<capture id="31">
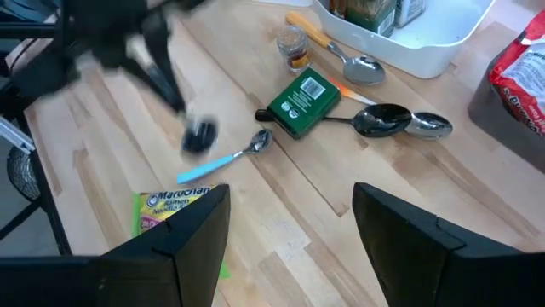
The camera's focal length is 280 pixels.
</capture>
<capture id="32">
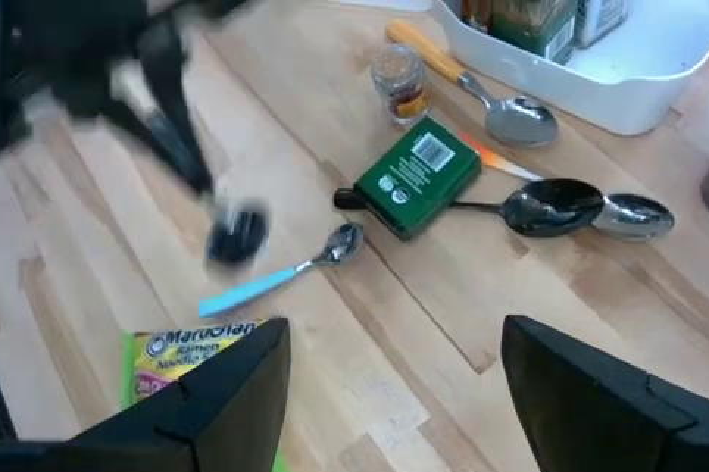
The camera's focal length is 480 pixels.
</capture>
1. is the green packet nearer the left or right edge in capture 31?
left
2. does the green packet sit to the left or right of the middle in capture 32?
left
